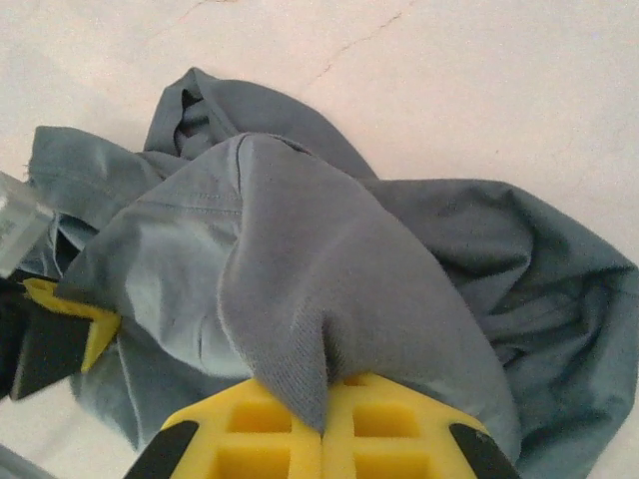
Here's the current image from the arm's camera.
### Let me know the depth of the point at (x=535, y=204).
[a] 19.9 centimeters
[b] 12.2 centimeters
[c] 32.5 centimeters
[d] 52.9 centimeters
a

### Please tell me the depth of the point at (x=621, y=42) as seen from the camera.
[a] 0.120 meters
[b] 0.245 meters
b

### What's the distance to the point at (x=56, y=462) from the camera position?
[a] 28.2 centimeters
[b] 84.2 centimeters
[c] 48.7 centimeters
a

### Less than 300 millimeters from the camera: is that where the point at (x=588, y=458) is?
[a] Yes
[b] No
a

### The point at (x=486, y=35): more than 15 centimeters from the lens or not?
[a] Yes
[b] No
a

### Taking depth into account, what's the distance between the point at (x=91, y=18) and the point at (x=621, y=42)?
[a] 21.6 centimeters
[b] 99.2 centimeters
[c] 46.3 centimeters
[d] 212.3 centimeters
c

